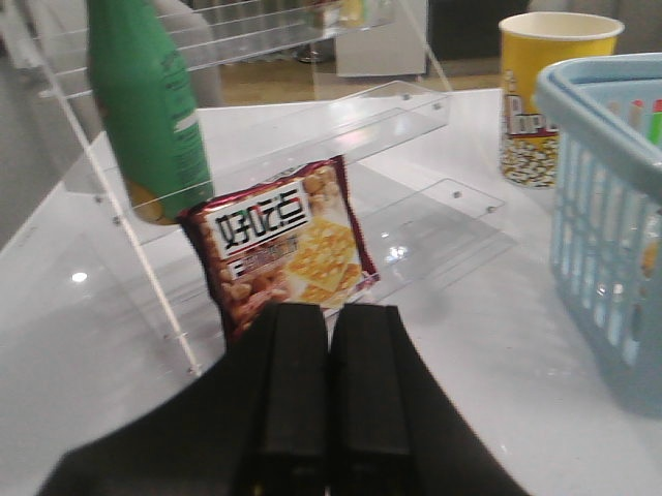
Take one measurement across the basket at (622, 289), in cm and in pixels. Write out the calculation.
Physical size ≈ 23.2 cm
Opposite edges: (598, 57), (598, 362)
Size in the image = 362 − 57 = 305 px
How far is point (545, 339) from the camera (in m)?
0.403
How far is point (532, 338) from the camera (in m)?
0.404
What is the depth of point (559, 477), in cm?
30.6
